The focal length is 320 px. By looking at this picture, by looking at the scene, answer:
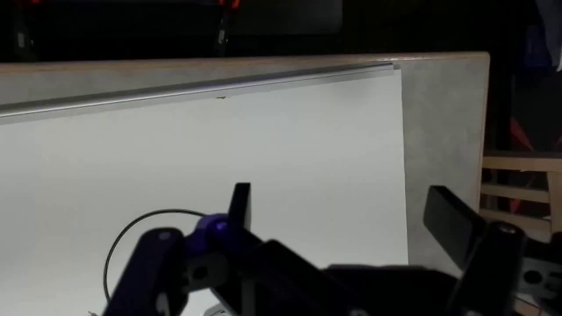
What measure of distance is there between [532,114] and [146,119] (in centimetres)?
123.1

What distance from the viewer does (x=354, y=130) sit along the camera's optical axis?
532 millimetres

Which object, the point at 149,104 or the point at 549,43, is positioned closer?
the point at 149,104

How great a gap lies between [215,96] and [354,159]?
0.816 feet

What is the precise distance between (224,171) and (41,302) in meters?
0.315

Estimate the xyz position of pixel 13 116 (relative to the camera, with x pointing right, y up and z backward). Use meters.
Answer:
(-0.340, 0.055, -0.408)

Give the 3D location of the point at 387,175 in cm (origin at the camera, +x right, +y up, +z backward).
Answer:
(18.5, -2.8, -56.4)

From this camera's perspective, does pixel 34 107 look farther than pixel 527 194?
No

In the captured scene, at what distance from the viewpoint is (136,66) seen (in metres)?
0.438

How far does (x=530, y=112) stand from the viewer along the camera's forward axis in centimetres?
109.4

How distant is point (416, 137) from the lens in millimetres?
570

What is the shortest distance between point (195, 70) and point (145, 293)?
1.368 ft

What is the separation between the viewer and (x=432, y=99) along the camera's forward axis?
563mm

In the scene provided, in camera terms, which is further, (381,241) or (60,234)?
(381,241)

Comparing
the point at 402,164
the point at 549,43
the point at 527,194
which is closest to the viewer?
the point at 402,164

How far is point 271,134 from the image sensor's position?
497mm

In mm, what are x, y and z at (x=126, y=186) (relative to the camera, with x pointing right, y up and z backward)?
(-221, -38, -457)

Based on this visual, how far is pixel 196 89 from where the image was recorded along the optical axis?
0.454 metres

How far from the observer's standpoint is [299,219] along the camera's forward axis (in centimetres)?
53.6

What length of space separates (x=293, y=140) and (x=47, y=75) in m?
0.343

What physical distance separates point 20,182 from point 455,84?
0.686 metres

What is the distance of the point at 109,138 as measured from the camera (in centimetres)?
44.0

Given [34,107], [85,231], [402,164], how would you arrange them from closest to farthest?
[34,107], [85,231], [402,164]
